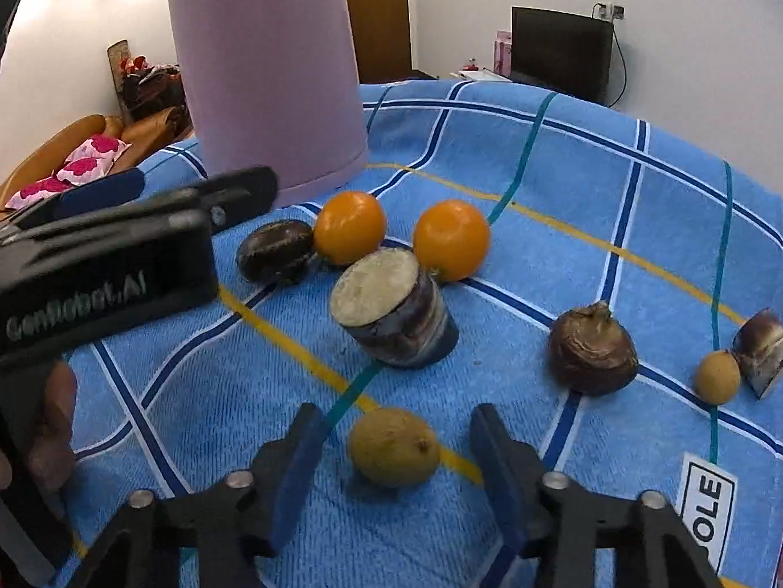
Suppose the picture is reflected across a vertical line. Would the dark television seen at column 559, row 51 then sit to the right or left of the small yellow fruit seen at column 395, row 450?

Left

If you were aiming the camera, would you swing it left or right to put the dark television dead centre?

Right

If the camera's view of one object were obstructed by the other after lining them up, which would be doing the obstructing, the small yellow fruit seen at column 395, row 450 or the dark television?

The small yellow fruit

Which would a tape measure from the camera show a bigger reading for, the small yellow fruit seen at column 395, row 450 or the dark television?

The dark television

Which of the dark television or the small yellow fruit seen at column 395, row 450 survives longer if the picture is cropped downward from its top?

The small yellow fruit

